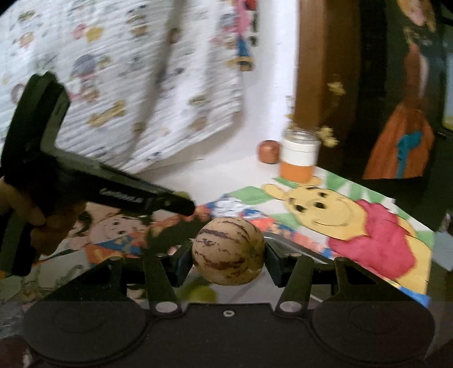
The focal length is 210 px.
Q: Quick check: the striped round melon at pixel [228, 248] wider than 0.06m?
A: nope
